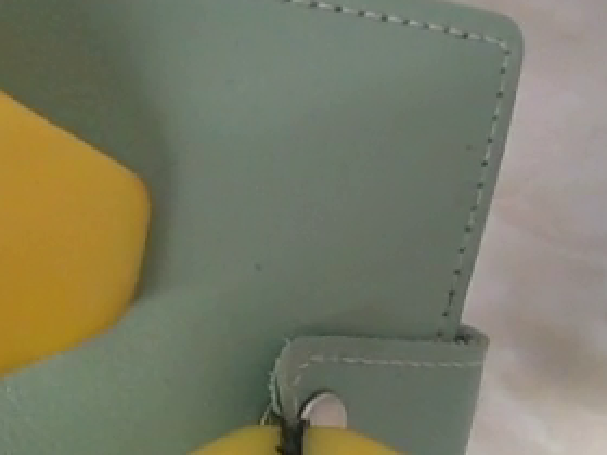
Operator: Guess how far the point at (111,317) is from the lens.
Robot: 9.2 cm.
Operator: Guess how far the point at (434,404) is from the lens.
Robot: 10.7 cm.
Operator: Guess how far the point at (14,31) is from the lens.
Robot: 8.6 cm.
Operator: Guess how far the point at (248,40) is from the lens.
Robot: 9.2 cm.
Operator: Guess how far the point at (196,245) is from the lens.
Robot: 9.7 cm.
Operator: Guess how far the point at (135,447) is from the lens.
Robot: 9.9 cm.
